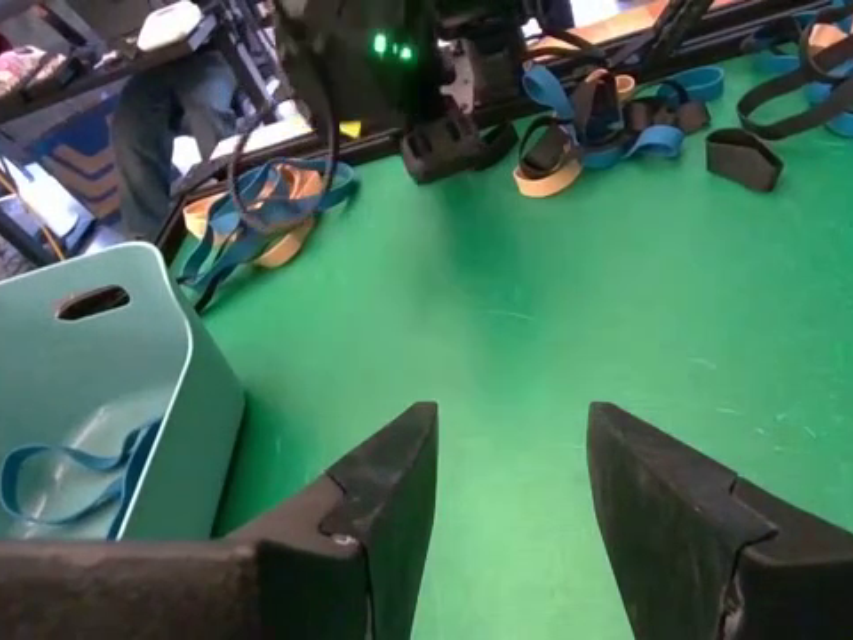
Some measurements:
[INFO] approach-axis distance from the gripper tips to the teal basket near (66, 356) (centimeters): 26.8
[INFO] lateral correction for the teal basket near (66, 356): left
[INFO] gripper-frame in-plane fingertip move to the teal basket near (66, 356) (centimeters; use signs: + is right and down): (-28.9, 10.0)
